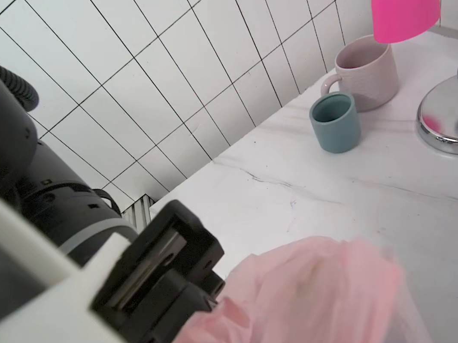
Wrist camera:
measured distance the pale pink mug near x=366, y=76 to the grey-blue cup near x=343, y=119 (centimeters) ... 9.5
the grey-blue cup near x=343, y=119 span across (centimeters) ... 7.4
